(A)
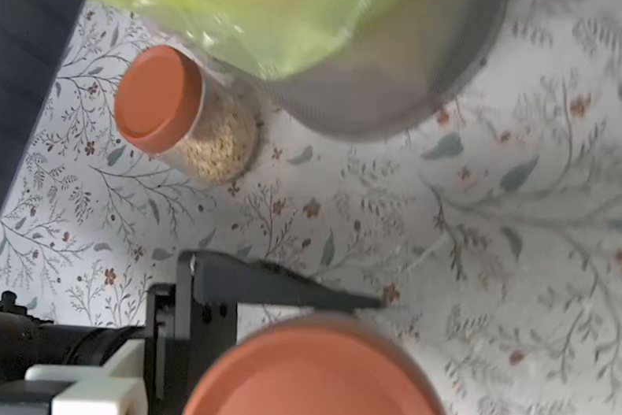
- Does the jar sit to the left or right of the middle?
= left
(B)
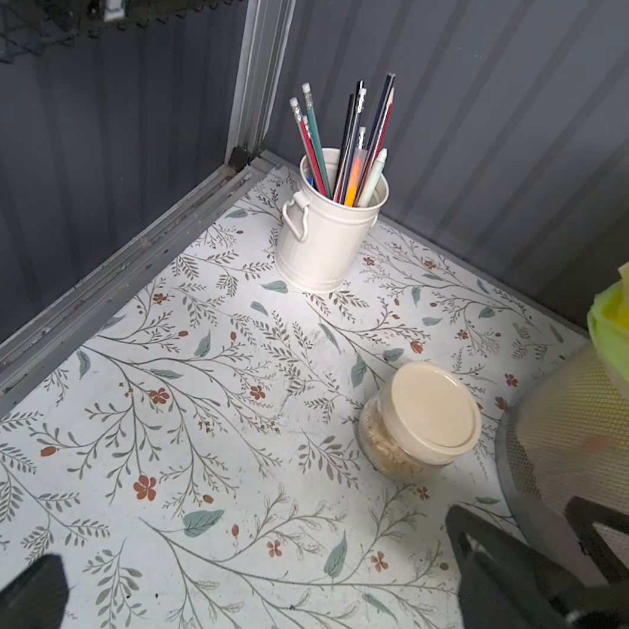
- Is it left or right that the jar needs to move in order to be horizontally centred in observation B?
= left
